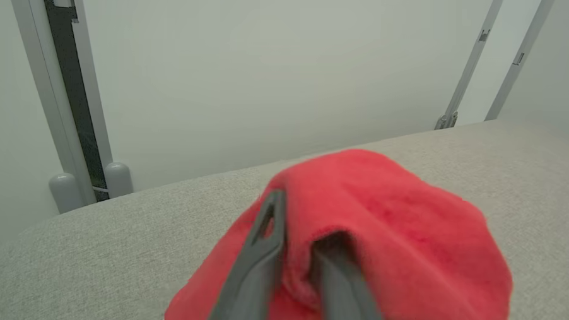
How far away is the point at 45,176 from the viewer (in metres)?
0.47

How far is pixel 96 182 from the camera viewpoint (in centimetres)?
51.6

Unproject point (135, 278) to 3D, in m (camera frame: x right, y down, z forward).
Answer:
(-0.108, 0.087, 0.223)

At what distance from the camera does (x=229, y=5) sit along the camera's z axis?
475 millimetres

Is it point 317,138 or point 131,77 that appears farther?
point 317,138

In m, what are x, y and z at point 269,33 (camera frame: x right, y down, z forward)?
(-0.025, -0.208, 0.525)

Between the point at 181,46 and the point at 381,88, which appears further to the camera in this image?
the point at 381,88

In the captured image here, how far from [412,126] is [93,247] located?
0.80 metres

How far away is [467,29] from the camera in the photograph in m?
0.73

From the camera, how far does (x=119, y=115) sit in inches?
19.04

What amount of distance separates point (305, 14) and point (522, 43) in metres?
0.64

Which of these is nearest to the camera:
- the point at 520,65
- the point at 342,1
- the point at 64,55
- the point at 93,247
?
the point at 93,247

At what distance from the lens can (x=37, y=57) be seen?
39.6 centimetres

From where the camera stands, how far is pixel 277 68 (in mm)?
568

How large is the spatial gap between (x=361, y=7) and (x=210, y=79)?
304 millimetres

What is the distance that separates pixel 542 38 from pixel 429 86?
303mm

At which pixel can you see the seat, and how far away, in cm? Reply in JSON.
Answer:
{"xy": [53, 274], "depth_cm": 23.1}

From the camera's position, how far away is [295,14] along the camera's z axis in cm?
52.7
